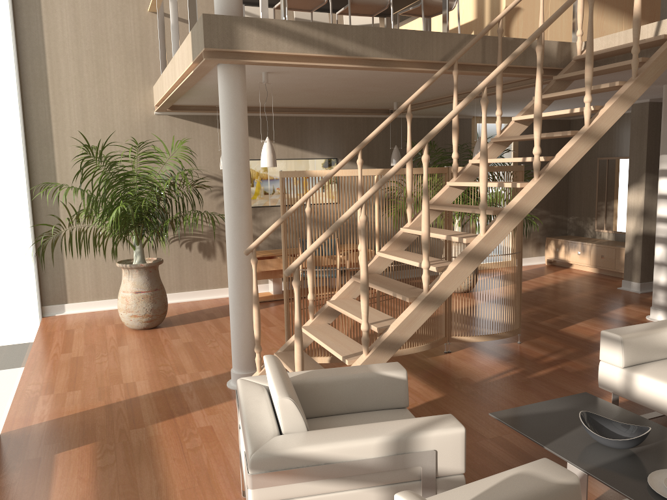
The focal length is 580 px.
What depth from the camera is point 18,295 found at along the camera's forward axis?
514 cm

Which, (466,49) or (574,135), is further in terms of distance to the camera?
(466,49)

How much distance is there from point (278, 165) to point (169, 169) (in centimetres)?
193

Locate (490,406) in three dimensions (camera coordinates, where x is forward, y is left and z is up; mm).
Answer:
(3978, -1083, -1079)

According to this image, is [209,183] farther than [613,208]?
No

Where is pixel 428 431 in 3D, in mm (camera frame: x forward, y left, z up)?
(2352, -389, -739)

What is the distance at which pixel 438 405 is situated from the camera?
4008 mm

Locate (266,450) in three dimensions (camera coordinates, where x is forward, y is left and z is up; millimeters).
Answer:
(2221, 257, -772)

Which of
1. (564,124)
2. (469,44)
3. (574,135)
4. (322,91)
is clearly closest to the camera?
(574,135)

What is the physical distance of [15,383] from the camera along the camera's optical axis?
4613 mm

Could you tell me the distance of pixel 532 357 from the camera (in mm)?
4965

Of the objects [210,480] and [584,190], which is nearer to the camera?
[210,480]

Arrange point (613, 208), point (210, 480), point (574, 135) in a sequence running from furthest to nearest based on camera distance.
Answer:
1. point (613, 208)
2. point (574, 135)
3. point (210, 480)

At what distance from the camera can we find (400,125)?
27.6ft

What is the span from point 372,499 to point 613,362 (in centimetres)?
210

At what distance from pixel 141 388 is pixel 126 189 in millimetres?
2538

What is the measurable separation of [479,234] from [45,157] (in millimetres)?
5308

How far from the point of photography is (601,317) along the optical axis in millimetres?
6212

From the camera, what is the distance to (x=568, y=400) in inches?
130

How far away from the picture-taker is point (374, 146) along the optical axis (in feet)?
27.2

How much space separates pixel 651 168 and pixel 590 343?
307 cm

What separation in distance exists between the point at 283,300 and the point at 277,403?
507 cm

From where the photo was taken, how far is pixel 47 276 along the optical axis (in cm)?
685
